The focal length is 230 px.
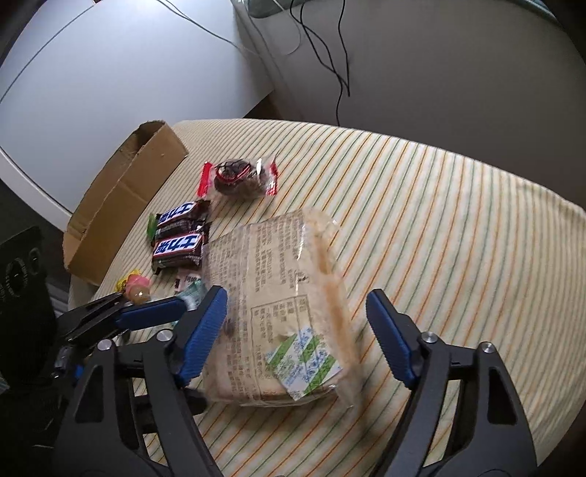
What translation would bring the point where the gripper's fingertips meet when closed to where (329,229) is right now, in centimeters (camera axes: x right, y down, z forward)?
(2.5, -3.8, 3.5)

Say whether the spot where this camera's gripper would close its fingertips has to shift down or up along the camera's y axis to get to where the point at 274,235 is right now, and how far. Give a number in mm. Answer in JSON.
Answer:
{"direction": "up", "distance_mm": 34}

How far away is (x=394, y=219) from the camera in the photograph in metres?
0.151

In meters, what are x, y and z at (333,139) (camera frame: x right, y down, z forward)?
(0.040, -0.092, 0.210)

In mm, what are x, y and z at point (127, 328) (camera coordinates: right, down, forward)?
(-122, 71, 121)

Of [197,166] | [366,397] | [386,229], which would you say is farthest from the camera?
[197,166]

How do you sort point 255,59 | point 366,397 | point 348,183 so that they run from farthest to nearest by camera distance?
point 255,59
point 348,183
point 366,397

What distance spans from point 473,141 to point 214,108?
635 millimetres

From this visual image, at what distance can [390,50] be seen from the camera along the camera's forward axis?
314 millimetres

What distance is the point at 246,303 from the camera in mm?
117

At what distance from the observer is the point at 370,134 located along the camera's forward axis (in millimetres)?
200

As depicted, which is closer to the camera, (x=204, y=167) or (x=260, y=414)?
(x=260, y=414)

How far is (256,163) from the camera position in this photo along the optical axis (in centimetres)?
19.2

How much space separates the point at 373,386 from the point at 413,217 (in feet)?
0.378

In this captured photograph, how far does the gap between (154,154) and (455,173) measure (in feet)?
1.130

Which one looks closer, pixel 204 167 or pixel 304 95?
pixel 204 167

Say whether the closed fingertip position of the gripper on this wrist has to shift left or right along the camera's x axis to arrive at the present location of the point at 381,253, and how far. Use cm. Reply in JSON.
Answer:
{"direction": "right", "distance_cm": 5.7}

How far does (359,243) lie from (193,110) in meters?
0.512

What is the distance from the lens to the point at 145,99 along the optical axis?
1.128 ft

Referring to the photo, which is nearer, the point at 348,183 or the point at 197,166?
the point at 348,183

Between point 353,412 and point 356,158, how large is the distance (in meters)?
0.195

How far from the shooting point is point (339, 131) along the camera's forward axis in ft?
0.712

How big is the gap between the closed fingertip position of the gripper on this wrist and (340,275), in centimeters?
3.5

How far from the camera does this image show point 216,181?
19.3 cm

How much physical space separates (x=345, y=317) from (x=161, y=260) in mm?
166

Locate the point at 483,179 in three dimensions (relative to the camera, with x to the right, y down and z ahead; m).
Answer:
(0.158, -0.043, 0.135)

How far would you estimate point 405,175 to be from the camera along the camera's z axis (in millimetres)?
165
